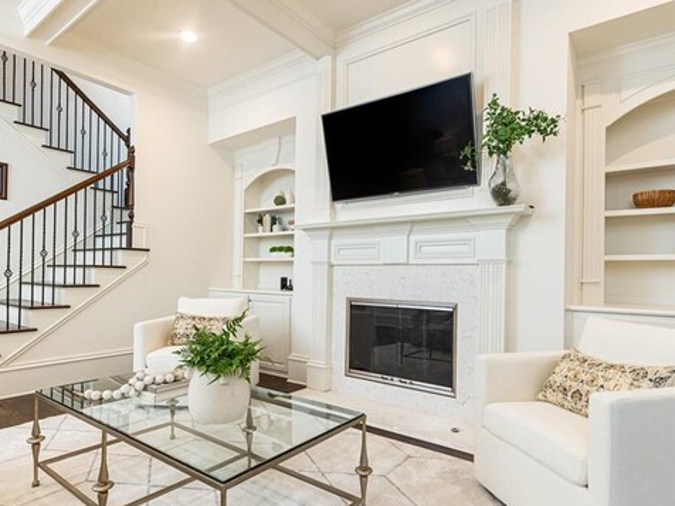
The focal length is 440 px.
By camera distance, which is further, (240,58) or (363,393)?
(240,58)

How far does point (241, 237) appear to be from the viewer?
5.01 metres

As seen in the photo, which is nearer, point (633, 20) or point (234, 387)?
point (234, 387)

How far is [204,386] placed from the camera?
173 cm

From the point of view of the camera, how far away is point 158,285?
4397 mm

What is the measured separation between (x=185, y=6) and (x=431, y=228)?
250 centimetres

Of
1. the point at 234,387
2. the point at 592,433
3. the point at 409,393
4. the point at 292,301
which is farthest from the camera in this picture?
the point at 292,301

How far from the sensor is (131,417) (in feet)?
5.99

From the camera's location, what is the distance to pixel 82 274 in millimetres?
4208

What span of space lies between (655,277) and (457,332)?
4.38 feet

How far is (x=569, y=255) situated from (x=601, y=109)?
1.04 meters

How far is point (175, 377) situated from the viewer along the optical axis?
225 cm

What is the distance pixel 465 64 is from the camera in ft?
10.4

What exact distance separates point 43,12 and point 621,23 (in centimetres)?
393

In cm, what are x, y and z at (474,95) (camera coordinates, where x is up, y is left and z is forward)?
(108, -95, 303)

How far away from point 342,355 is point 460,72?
7.87 ft

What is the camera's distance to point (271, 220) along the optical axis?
4.92m

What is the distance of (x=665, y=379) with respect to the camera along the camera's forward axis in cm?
165

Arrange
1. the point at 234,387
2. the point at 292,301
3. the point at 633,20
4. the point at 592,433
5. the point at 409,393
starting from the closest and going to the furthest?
1. the point at 592,433
2. the point at 234,387
3. the point at 633,20
4. the point at 409,393
5. the point at 292,301

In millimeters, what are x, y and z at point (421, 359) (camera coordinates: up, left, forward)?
(-822, -650, 3306)

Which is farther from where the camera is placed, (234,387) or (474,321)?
(474,321)

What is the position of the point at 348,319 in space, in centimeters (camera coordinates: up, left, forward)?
(-58, -9, 371)

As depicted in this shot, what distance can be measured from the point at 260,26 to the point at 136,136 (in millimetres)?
1649
